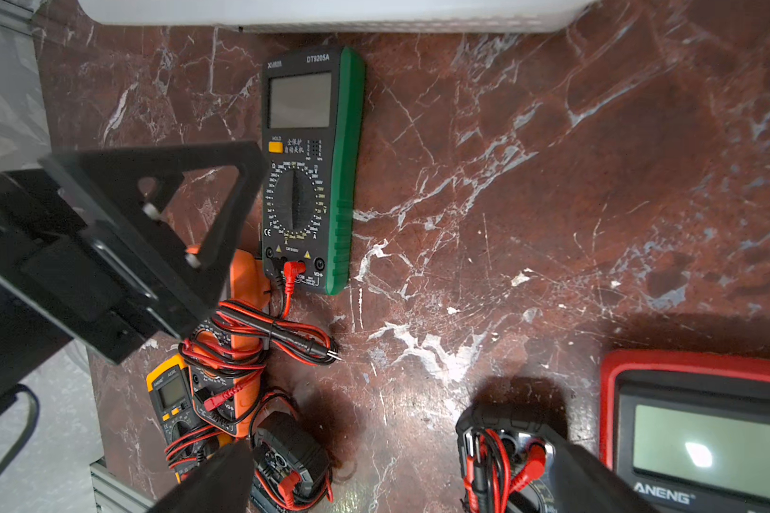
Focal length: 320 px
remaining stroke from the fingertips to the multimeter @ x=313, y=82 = 20.4 cm
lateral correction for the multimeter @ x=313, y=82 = left
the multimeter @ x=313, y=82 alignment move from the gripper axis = 6.5 cm to the left, 9.9 cm up
